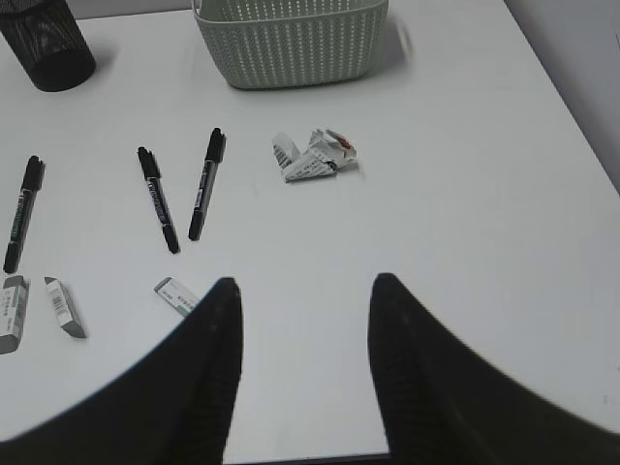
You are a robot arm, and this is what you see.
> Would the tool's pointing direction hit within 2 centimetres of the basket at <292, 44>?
No
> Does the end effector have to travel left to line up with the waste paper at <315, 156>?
No
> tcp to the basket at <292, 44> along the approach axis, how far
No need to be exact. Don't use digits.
Forty-one centimetres
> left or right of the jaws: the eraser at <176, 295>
Left
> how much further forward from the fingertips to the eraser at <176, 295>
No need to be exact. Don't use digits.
Twenty-one centimetres
